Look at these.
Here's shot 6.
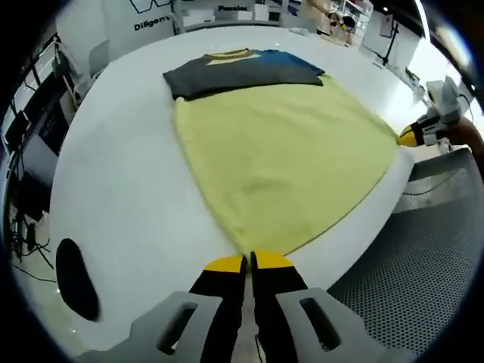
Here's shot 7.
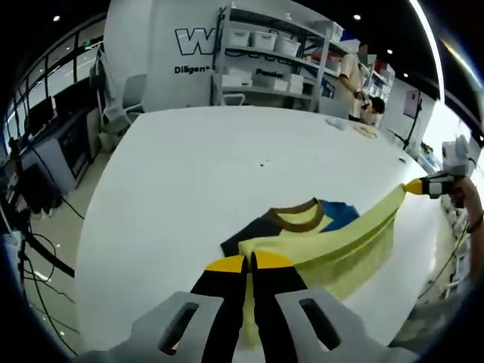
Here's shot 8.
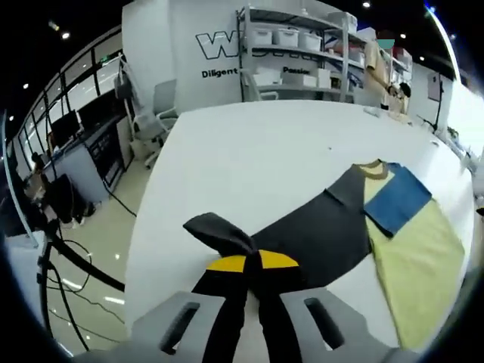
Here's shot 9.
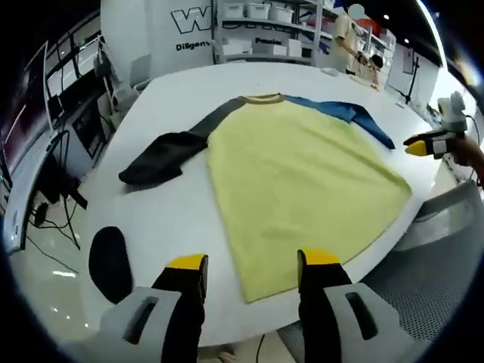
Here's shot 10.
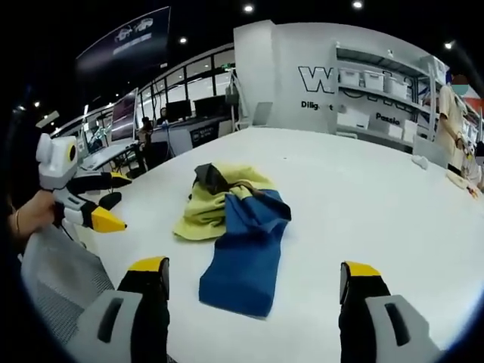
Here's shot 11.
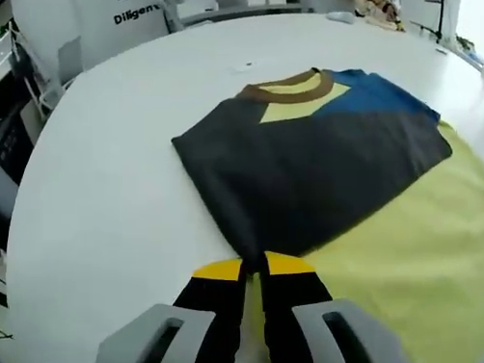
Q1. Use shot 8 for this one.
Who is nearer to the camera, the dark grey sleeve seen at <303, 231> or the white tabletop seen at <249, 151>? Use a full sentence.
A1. In the depth comparison of the dark grey sleeve seen at <303, 231> and the white tabletop seen at <249, 151>, the closer one is the dark grey sleeve.

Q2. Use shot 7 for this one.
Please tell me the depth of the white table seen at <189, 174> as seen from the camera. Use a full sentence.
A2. Looking through the camera, the white table seen at <189, 174> is about 38.2 centimetres away.

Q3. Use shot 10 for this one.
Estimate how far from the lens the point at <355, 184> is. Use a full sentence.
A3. Relative to the camera, the point at <355, 184> sits at a depth of 36.9 centimetres.

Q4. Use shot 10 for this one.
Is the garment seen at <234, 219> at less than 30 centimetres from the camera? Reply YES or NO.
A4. YES

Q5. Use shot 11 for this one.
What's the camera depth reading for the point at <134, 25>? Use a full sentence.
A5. In camera coordinates, the point at <134, 25> has a depth of 150.3 centimetres.

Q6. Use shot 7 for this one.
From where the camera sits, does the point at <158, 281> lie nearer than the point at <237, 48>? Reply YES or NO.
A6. YES

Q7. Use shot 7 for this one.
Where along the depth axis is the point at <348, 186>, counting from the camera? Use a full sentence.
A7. Looking through the camera, the point at <348, 186> is about 42.7 centimetres away.

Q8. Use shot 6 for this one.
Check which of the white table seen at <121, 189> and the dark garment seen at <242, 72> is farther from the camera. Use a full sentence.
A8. Checking the white table seen at <121, 189> against the dark garment seen at <242, 72>, the farther from the camera turns out to be the dark garment.

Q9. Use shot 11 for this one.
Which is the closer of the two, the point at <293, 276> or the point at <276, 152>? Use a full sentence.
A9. When the point at <293, 276> and the point at <276, 152> are compared by distance to the camera, the closer is the point at <293, 276>.

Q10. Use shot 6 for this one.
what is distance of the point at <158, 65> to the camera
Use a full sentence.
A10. The camera's distance to the point at <158, 65> comes out to 30.5 centimetres.

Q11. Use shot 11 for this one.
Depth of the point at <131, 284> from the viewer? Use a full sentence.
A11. The point at <131, 284> appears at a camera distance of 12.0 centimetres.

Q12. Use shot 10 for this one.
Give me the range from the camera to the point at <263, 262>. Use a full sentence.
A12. The point at <263, 262> appears at a camera distance of 18.5 centimetres.

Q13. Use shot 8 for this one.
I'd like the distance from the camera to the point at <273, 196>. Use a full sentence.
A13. The scene depth at the point at <273, 196> is 27.9 centimetres.

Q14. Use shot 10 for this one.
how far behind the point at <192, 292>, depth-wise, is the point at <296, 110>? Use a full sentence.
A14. The distance from the camera to the point at <296, 110> exceeds that to the point at <192, 292> by 207.3 centimetres.

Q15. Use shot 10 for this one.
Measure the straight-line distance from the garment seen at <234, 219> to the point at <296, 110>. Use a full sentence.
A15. The 3D distance between the garment seen at <234, 219> and the point at <296, 110> comes to 250.0 centimetres.

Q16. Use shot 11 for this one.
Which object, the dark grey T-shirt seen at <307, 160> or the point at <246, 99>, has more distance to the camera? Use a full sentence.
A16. Comparing how far the dark grey T-shirt seen at <307, 160> and the point at <246, 99> are from the camera, the farther is the point at <246, 99>.

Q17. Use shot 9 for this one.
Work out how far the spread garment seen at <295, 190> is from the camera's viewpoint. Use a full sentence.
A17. The scene depth at the spread garment seen at <295, 190> is 21.0 centimetres.

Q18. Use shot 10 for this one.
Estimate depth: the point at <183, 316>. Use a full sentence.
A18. Measured from the camera, the point at <183, 316> is 12.4 centimetres away.

